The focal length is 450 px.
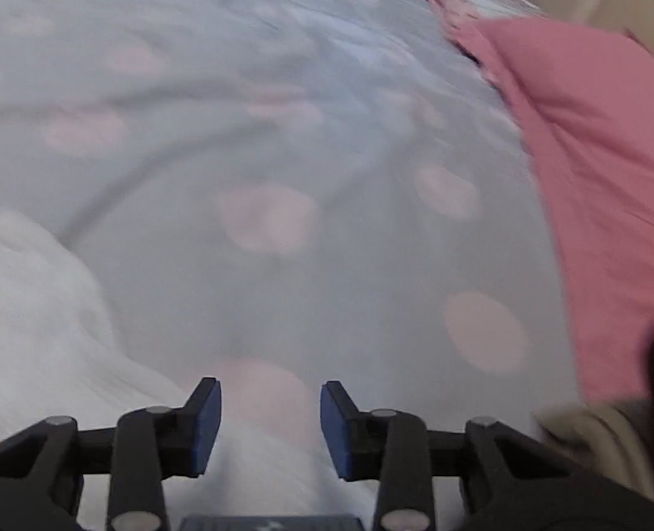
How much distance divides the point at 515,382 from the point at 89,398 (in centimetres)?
27.1

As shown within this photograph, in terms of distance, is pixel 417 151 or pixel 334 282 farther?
pixel 417 151

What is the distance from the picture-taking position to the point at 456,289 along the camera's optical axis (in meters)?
0.336

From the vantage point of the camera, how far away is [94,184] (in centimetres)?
28.9

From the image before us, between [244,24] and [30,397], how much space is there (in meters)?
0.524

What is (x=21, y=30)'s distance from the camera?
15.97 inches

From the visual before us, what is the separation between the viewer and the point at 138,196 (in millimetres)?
295

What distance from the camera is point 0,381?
0.186 meters

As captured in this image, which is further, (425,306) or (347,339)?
(425,306)

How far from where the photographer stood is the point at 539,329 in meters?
0.340

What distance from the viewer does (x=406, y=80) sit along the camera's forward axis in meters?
0.552

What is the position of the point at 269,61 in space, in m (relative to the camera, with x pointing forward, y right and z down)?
(0.475, -0.059, -0.229)

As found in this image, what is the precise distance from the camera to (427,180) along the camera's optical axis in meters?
0.415

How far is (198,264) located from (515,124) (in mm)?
507

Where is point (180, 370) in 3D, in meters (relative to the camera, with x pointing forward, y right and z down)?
(0.229, -0.077, 0.055)

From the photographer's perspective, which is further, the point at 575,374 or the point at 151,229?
the point at 575,374

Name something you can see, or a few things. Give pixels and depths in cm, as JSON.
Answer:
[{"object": "pink pillow", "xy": [605, 164], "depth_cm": 46.4}]

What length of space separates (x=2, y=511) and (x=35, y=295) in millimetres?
215
